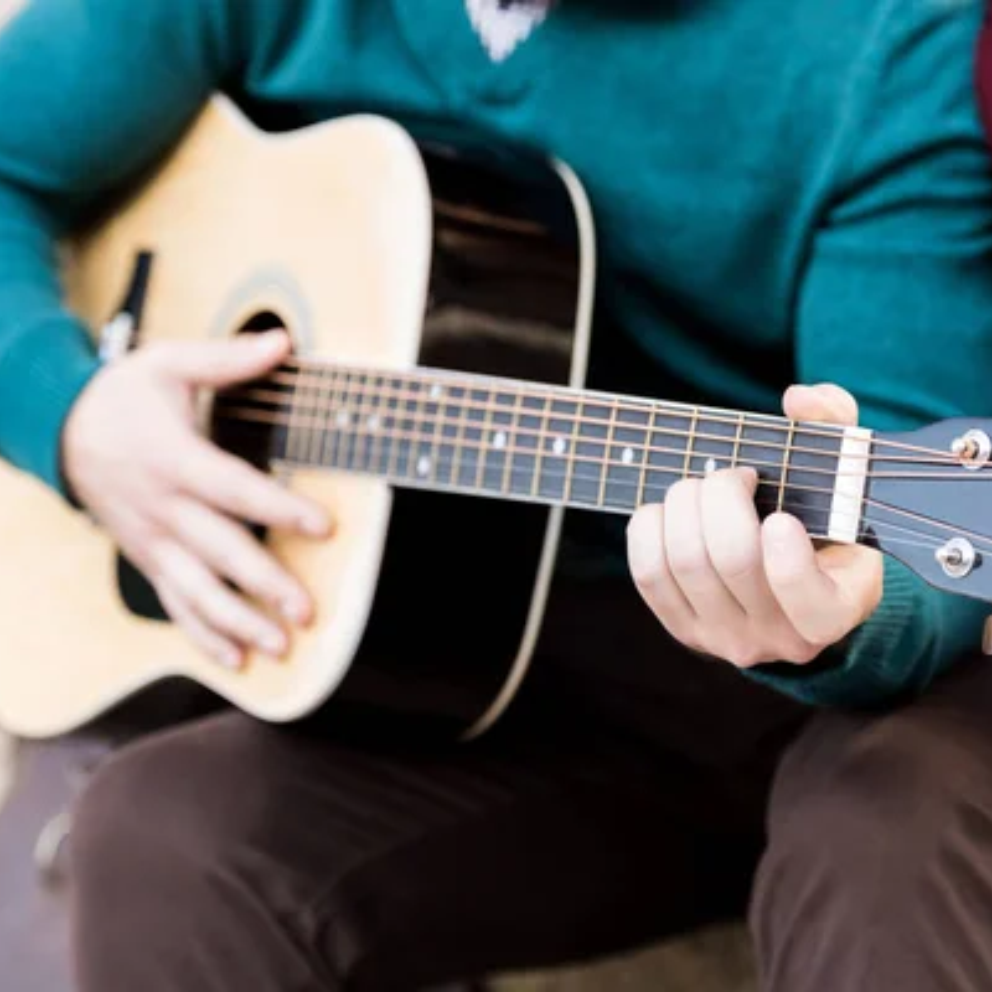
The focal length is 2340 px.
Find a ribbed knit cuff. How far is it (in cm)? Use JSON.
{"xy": [866, 653], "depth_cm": 99.6}
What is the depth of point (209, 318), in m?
1.270
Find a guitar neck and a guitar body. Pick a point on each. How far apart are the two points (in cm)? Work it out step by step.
Guitar neck: at (546, 442), depth ≈ 104.5 cm
Guitar body: at (341, 298), depth ≈ 116.7 cm
Offset across the image ≈ 12.8 cm
Depth offset = 116.7 − 104.5 = 12.2 cm
Straight-line distance = √(offset across the image² + depth offset²) = √(12.8² + 12.2²) = 17.7 cm
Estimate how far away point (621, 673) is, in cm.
120.1
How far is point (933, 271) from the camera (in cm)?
109.6
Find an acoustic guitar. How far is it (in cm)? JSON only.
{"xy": [524, 445], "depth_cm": 105.8}
